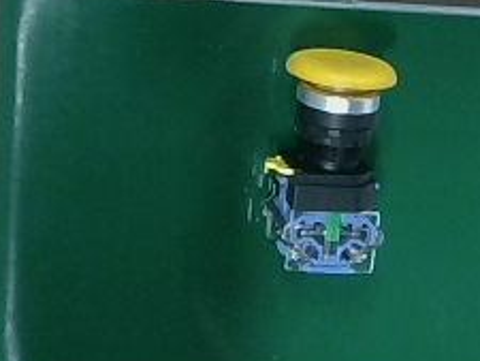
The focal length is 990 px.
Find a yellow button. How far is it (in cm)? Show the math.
Pixel: (336, 71)
Endpoints: (286, 67), (394, 77)
Size in pixels = sqrt((394 - 286)**2 + (77 - 67)**2) = 108 px
Real size ~ 4.0 cm
Distance = focal length * real size / size in pixels = 990 * 4.0 / 108 = 36.7 cm
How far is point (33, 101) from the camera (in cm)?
36.2
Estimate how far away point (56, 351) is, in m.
0.373
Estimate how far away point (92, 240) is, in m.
0.369
